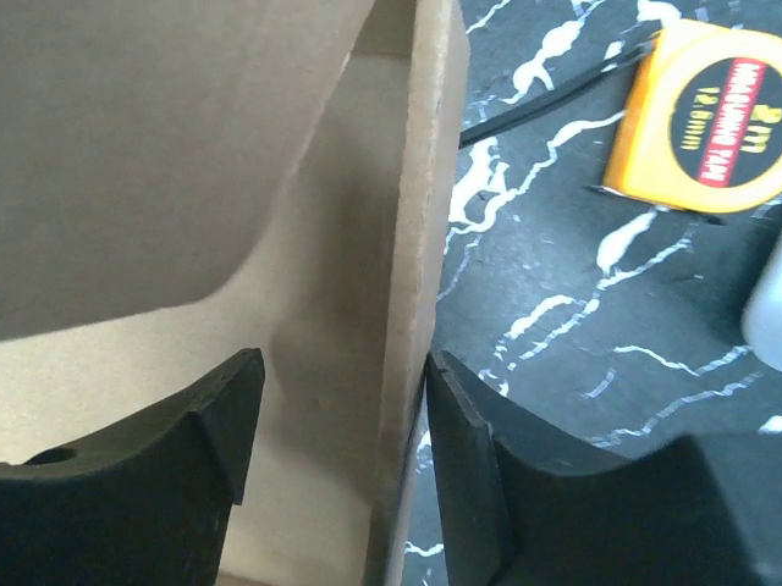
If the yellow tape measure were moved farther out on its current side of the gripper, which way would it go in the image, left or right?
right
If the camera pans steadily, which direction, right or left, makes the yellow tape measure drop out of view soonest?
left
